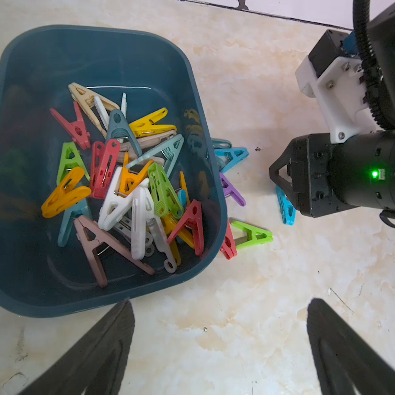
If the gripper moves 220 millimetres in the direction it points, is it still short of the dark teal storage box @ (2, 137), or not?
No
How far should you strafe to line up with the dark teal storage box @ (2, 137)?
6.2 inches left, roughly.
